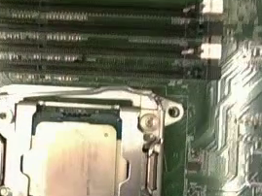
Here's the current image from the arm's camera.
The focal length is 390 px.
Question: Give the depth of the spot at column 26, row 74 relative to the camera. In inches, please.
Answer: around 7.3in

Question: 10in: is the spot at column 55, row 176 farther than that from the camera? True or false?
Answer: false

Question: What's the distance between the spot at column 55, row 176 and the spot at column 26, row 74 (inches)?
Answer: around 2.0in

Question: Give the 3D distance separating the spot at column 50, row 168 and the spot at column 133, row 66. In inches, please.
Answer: around 2.5in

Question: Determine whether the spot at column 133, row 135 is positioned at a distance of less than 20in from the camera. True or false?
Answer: true

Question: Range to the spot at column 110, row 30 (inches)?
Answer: around 7.4in

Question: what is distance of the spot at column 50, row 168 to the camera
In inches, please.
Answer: around 7.1in

